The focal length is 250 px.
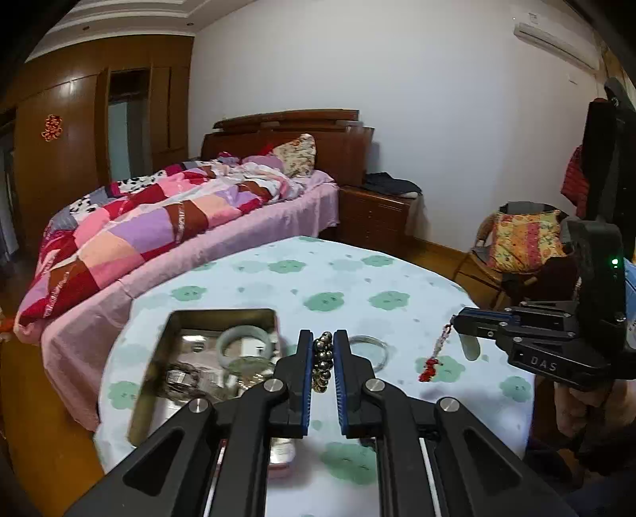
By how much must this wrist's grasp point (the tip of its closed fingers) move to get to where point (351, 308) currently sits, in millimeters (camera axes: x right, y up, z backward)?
(48, -18, -246)

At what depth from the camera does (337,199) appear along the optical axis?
5.610 ft

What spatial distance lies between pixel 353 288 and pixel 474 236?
1.734 meters

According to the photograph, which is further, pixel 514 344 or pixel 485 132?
pixel 485 132

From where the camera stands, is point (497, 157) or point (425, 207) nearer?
point (497, 157)

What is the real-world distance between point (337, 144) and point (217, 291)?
166.0 centimetres

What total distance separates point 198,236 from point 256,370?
33.48 inches

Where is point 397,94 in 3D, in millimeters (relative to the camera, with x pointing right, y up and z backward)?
(596, 1390, -1455)

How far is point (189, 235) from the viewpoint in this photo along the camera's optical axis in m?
0.889

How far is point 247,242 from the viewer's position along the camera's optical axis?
1.084 metres

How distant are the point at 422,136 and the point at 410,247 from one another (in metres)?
0.920

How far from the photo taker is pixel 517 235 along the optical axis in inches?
34.98

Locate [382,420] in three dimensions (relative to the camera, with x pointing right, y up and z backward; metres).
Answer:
(0.019, -0.045, -0.065)

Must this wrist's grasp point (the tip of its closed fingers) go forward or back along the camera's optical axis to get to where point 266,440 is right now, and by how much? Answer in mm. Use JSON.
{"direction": "back", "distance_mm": 71}

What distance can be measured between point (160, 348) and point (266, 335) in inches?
5.45

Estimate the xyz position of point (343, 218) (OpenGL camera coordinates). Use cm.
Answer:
(16.8, 40.9, -176.7)

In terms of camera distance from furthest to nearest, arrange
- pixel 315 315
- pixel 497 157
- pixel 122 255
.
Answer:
1. pixel 497 157
2. pixel 122 255
3. pixel 315 315

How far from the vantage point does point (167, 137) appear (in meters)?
2.471

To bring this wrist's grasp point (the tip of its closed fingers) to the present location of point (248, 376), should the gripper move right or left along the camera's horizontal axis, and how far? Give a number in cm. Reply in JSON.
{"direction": "left", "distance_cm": 8.0}

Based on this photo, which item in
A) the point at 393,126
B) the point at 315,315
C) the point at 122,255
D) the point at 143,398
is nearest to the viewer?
the point at 143,398

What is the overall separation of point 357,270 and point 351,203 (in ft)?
4.351

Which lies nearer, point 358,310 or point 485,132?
point 358,310

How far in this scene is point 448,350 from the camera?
297mm

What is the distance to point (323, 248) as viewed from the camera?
0.526 m

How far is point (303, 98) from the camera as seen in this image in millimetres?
1827

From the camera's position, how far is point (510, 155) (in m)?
1.230

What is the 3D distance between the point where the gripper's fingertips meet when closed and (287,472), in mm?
132
